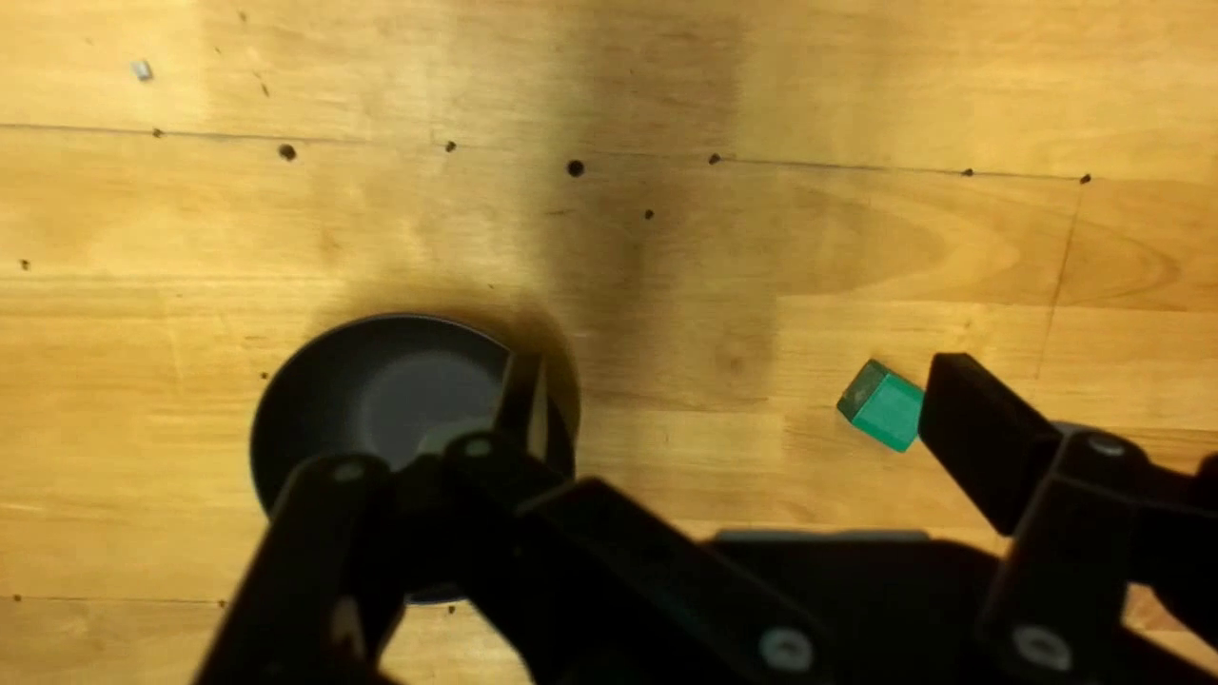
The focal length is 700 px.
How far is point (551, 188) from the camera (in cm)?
39.6
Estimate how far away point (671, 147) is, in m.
0.391
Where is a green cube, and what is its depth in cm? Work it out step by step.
Pixel: (881, 398)
Opposite edges: (868, 434), (903, 379)
Span in the image = √((903 − 868)² + (434 − 379)²) = 65 px
Physical span ≈ 3.9 cm
Depth = focal length × physical span / span in the image = 700 × 3.9 / 65 = 42.0 cm
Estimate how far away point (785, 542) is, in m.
0.095
